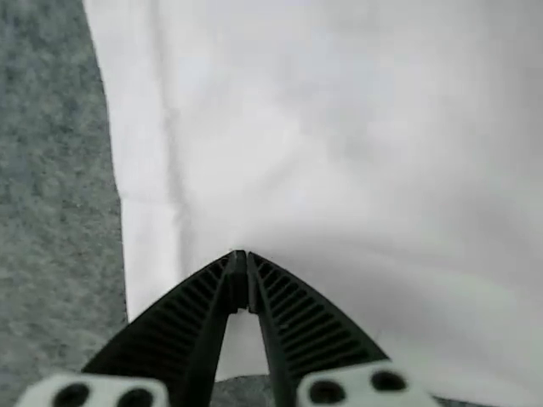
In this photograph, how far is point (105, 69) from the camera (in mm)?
117

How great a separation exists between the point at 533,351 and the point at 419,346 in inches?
1.38

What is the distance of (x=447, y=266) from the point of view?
0.398 feet

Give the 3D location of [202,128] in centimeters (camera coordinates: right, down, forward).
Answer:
(-2.1, -2.3, 11.9)

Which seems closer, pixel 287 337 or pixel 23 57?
pixel 287 337

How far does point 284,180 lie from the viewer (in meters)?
0.120

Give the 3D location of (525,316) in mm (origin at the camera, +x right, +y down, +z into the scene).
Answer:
(78, 35, 122)

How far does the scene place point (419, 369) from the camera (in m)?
0.127

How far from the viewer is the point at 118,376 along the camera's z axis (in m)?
0.077

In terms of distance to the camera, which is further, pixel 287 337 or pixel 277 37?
pixel 277 37

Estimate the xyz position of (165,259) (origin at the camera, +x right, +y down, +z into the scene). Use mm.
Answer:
(-35, 18, 128)

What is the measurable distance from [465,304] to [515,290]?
1.5 cm

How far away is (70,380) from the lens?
7.3 centimetres

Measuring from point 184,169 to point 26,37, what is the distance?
6.3 cm

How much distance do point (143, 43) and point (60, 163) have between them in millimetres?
47

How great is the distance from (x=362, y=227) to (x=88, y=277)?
94 mm

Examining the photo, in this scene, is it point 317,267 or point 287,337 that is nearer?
point 287,337

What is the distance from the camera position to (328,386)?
75 mm

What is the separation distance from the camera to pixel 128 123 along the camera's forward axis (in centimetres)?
11.9

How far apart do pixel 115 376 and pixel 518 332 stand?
0.386 feet

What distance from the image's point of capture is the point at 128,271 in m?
0.130
